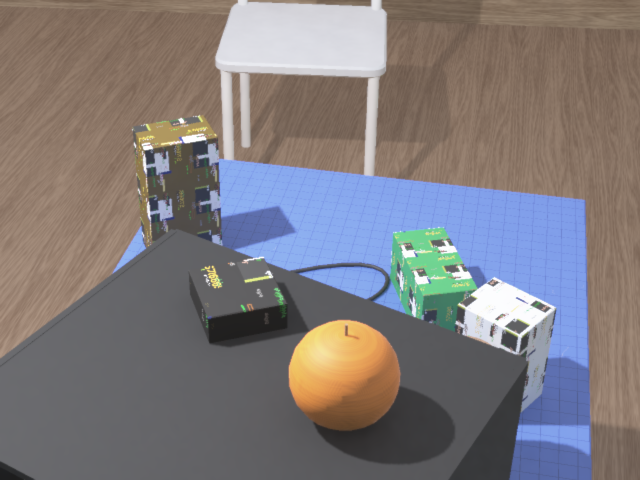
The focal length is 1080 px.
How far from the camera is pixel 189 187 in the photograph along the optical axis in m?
1.331

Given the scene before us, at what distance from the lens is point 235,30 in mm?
2903

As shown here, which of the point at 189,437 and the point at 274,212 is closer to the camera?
the point at 189,437

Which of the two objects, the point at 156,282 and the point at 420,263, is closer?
the point at 156,282

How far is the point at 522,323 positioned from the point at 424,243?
0.777 ft

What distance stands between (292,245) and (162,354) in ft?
1.793

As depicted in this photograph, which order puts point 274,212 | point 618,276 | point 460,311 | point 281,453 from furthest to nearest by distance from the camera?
point 618,276
point 274,212
point 460,311
point 281,453

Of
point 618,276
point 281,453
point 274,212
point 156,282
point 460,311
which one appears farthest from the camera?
point 618,276

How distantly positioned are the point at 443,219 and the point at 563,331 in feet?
0.887

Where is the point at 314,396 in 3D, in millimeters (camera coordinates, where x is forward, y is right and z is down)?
(782, -4, 114)

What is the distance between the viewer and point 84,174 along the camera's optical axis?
10.364 feet

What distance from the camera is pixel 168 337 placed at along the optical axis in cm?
91.0

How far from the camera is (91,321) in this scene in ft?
3.037

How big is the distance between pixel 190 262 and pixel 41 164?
7.631 feet

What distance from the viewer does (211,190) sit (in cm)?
134.6

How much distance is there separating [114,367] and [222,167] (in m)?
0.743

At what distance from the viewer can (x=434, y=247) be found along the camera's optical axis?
4.262 ft

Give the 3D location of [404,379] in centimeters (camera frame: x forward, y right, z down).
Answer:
(87.1, 6.8, 11.3)

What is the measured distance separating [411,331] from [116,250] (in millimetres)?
2013

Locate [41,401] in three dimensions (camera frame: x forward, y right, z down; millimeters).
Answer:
(842, -218, 126)

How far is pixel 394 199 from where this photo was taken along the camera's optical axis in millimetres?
1522

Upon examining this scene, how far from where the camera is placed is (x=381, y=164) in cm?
323.8
